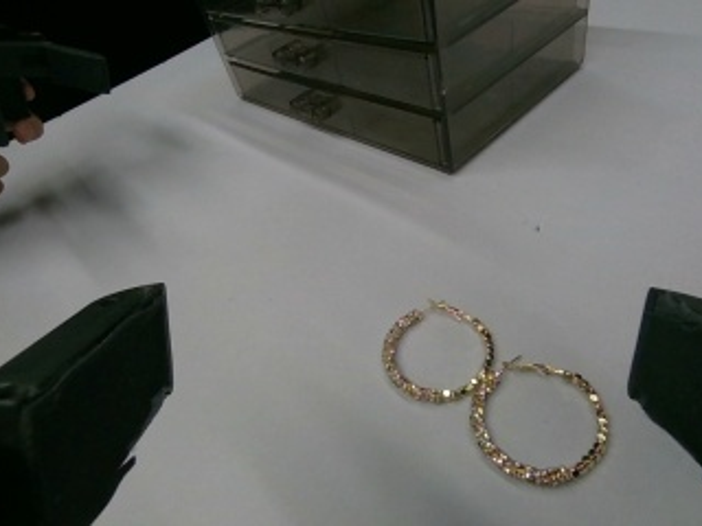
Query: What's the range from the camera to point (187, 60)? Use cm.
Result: I'd say 52.8 cm.
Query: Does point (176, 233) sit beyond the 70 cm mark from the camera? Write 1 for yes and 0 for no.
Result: 0
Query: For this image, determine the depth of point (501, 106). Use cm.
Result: It's roughly 26.2 cm from the lens.
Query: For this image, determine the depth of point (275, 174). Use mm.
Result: I'd say 310 mm.
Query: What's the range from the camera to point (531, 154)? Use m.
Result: Its depth is about 0.253 m.
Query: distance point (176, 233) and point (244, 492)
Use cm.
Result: Straight line: 17.6 cm.
